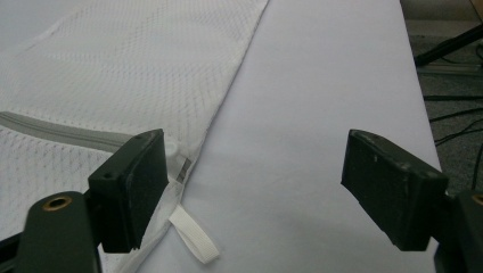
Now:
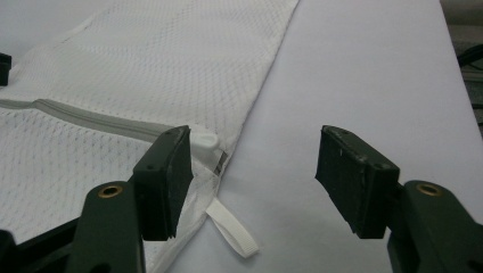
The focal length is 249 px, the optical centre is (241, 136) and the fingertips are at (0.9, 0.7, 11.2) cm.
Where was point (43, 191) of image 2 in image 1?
[2, 207]
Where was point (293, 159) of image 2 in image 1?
[257, 163]
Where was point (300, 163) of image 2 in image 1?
[263, 166]
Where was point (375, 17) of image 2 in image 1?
[340, 18]
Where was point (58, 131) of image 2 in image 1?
[17, 145]
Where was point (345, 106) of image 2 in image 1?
[311, 107]
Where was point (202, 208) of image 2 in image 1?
[165, 216]
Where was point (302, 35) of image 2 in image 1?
[269, 37]
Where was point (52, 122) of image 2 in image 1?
[11, 135]
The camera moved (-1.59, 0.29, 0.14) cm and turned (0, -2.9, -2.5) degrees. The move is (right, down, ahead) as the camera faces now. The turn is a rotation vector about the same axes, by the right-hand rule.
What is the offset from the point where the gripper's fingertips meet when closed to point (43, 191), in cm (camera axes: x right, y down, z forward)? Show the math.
Match in image 1: (2, 207)
Lens distortion: small
Without the rotation = (2, 207) rotated by (0, 2.9, 2.5) degrees = (22, 194)
Disparity in x = 22 - 43 = -21 px
Pixels from centre = 22 - 241 = -219 px
Depth = (focal length * move right - pixels from centre * move ahead) / disparity = (249 * (-1.59) - (-219) * 0.14) / (-21) = (-395.91 - (-30.66)) / (-21) = -365.25 / (-21) = 17.4 cm
Right of the camera: about -14.0 cm
Down from the camera: about 3.9 cm
From the fingertips = (right, down, depth) - fingertips = (-14.0, 3.9, 17.4) - (0.9, 0.7, 11.2) = (-14.9, 3.2, 6.2) cm
If I closed now, would that point be between the fingertips? no
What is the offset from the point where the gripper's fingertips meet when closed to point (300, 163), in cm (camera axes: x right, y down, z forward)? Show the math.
Match in image 1: (263, 166)
Lens distortion: small
Without the rotation = (263, 166) rotated by (0, 2.9, 2.5) degrees = (274, 167)
Disparity in x = 274 - 300 = -26 px
Pixels from centre = 274 - 241 = 33 px
Depth = (focal length * move right - pixels from centre * move ahead) / disparity = (249 * (-1.59) - 33 * 0.14) / (-26) = (-395.91 - 4.62) / (-26) = -400.53 / (-26) = 15.4 cm
Right of the camera = (x - centre x) * depth / focal length = (300 - 241) * 15.4 / 249 = 3.6 cm
Down from the camera = (y - centre y) * depth / focal length = (163 - 136) * 15.4 / 249 = 1.7 cm
From the fingertips = (right, down, depth) - fingertips = (3.6, 1.7, 15.4) - (0.9, 0.7, 11.2) = (2.7, 1.0, 4.2) cm
If I closed now, would that point be between the fingertips? no
